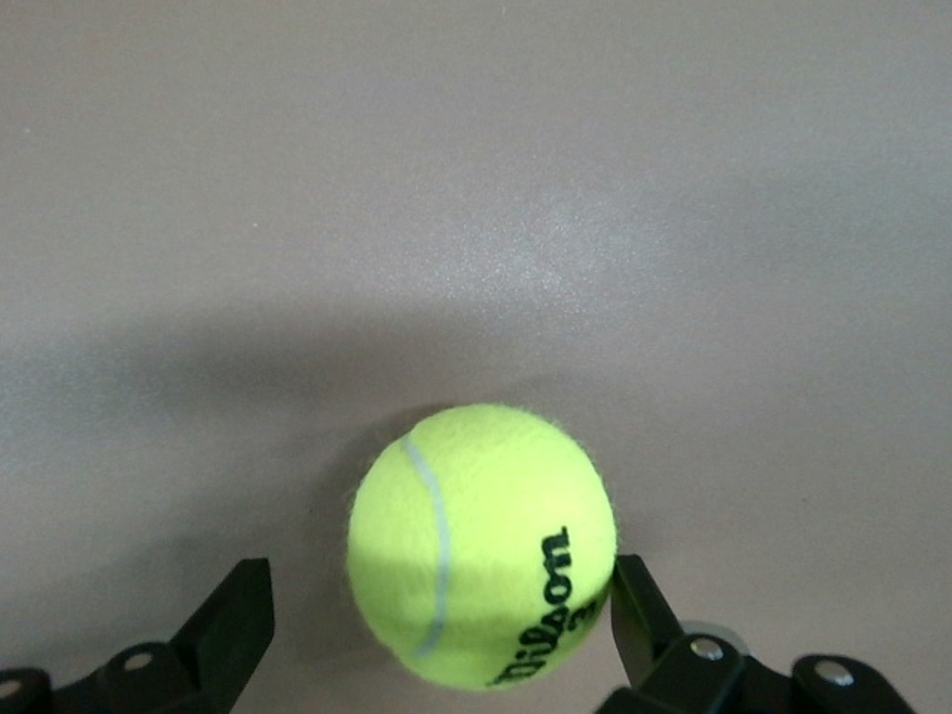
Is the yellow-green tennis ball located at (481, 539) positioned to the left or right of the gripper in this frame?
Right.
